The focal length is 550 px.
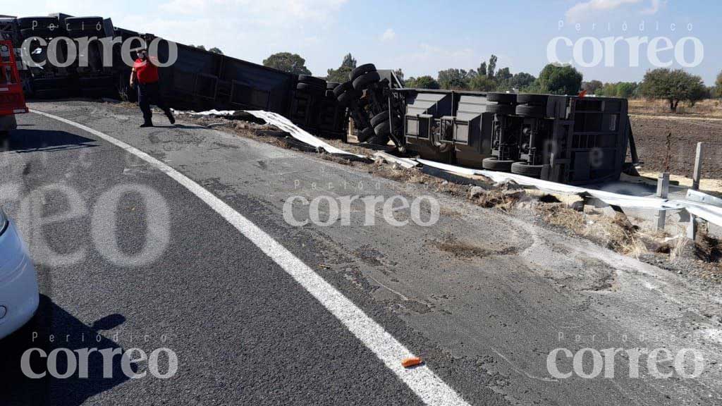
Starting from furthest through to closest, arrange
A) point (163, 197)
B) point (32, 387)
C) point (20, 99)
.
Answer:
1. point (20, 99)
2. point (163, 197)
3. point (32, 387)

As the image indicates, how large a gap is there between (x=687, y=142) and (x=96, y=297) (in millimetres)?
26938

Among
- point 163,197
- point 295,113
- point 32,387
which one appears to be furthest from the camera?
point 295,113

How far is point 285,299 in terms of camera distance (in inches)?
164

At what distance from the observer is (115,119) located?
13.2m

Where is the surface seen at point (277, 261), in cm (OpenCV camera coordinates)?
(-75, 53, 488)

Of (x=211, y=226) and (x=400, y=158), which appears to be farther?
(x=400, y=158)

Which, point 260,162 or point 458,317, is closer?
point 458,317

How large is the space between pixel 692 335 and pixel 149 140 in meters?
9.44

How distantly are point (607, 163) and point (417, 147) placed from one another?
4524 millimetres

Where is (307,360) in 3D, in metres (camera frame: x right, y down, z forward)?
(-0.33, 0.98, 3.39)

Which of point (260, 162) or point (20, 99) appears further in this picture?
point (20, 99)

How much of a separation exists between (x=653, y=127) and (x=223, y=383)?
3465cm

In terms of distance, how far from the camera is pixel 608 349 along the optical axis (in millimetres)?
3605

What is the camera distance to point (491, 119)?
11.3 m

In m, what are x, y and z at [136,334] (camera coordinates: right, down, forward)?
(-1.51, 0.88, 3.66)

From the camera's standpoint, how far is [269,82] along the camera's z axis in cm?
1664

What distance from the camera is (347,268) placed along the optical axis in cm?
480

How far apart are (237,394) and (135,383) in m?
0.63

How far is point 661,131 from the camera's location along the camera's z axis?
30047mm

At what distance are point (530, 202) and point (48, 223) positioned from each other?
5628 mm

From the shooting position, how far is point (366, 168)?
878 cm

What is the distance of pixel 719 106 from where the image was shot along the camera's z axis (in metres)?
59.0
